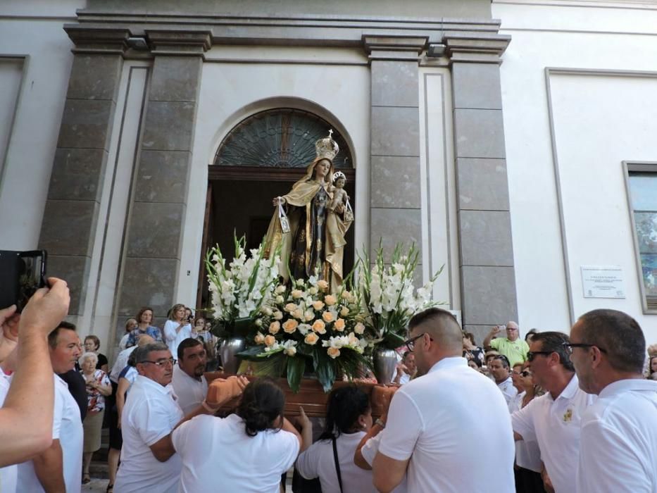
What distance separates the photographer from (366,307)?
303cm

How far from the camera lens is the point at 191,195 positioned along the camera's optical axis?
799 cm

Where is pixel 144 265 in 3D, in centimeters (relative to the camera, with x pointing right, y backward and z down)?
(-281, -749, 28)

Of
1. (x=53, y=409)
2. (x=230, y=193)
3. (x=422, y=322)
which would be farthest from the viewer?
(x=230, y=193)

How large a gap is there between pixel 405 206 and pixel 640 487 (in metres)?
6.44

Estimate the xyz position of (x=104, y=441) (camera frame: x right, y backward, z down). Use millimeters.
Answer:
(-2620, -5746, 2278)

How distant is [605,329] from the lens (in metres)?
1.78

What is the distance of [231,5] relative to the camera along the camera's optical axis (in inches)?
345

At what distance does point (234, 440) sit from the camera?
2.02 metres

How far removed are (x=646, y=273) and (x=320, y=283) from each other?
7012 mm

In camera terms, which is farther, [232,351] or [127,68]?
[127,68]

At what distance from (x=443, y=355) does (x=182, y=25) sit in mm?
8372

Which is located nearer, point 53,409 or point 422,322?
point 53,409

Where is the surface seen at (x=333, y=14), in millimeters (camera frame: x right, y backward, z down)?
(87, -8703, -4111)

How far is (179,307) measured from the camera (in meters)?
6.29

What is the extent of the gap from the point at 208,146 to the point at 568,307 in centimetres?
626

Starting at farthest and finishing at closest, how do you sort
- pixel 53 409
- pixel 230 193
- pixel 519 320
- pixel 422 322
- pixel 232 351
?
pixel 230 193 → pixel 519 320 → pixel 232 351 → pixel 422 322 → pixel 53 409

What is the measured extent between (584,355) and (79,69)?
29.7 ft

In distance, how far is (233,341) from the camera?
2902 millimetres

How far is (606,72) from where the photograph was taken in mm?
8492

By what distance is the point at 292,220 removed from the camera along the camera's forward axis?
4.99 m

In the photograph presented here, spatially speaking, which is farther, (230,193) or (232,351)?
(230,193)

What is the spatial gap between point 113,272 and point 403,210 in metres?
4.62
